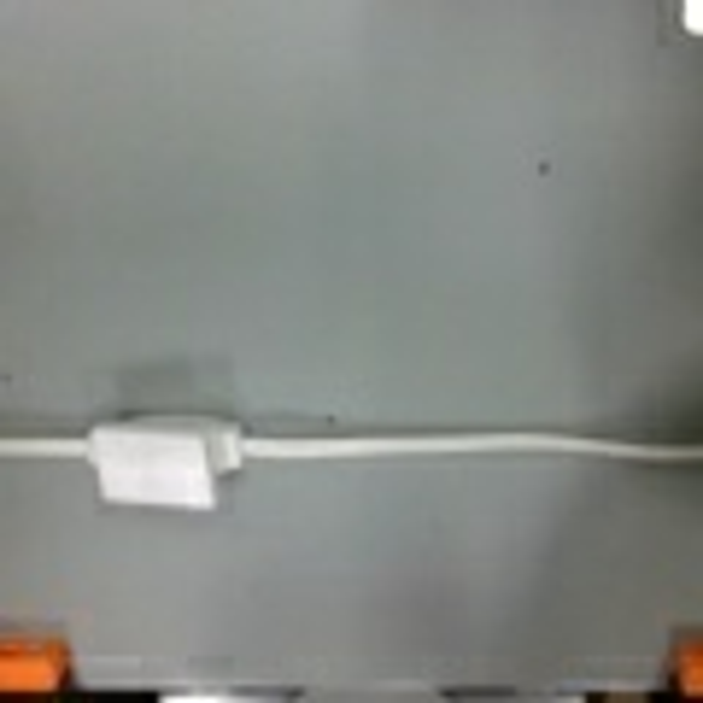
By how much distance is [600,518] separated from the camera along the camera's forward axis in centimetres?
36.1

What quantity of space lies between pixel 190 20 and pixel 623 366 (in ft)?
0.642

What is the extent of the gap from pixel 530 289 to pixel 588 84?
7.2 centimetres

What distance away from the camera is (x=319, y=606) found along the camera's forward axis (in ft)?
1.243

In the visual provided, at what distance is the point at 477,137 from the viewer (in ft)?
1.006

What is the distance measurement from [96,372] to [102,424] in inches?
0.82

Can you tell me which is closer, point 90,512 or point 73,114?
point 73,114

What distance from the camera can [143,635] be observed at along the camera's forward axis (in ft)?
1.264

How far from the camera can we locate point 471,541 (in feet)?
1.201

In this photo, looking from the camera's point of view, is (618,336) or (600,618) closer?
(618,336)

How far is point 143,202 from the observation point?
0.316m

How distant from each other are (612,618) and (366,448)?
13.2 centimetres

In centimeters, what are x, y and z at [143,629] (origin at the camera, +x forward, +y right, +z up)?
(38.4, -10.2, -10.8)

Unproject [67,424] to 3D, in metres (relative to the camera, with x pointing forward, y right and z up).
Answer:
(0.346, -0.121, -0.018)

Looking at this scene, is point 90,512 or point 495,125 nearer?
point 495,125

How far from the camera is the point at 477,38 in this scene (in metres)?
0.295

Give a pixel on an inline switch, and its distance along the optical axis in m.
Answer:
[155, 459], 0.324 m

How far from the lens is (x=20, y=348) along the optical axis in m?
0.337

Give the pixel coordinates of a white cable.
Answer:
(471, 448)
